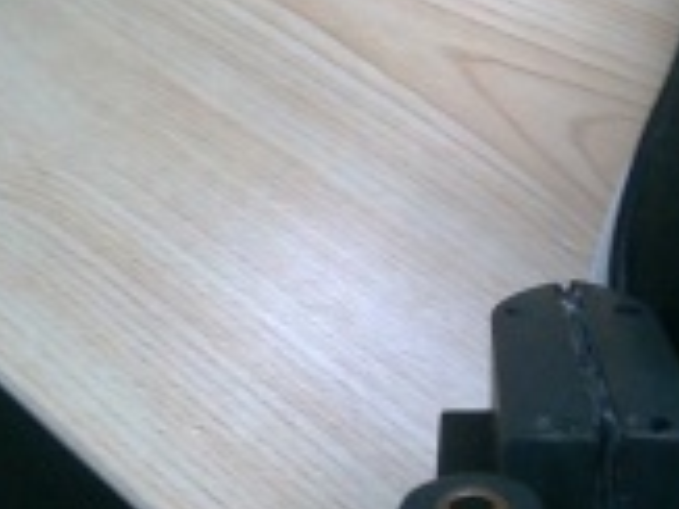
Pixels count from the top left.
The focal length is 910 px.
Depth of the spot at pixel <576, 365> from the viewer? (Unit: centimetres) 8.5 centimetres.
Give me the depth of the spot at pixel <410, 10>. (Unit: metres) 0.192 metres.
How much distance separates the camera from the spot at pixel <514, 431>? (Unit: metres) 0.075 metres.
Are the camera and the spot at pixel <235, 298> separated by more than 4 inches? Yes.
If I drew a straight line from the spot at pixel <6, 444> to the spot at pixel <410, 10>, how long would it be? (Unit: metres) 0.113 metres.
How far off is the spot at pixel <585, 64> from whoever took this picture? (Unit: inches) 7.0 inches.
